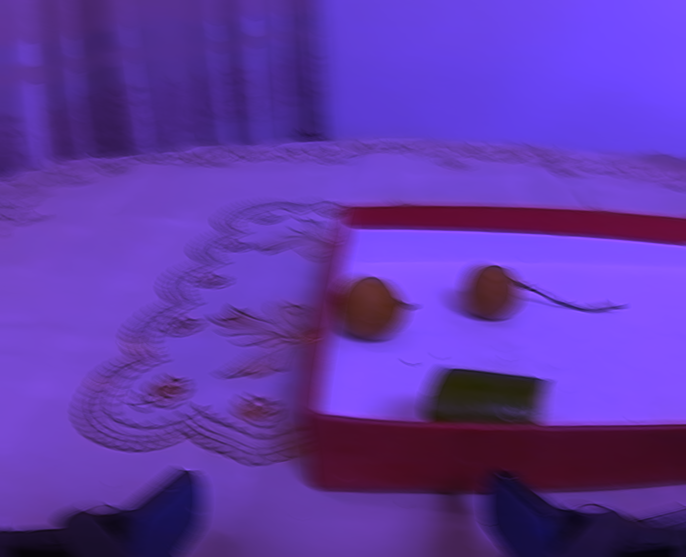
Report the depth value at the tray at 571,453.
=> 16 centimeters.
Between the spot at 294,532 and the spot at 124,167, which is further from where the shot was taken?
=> The spot at 124,167.
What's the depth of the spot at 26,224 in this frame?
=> 45 centimeters.
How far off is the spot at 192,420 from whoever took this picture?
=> 21 centimeters.
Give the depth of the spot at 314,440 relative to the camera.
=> 17 centimeters.
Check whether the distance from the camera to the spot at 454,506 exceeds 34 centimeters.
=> No.
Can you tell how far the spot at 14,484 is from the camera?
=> 18 centimeters.
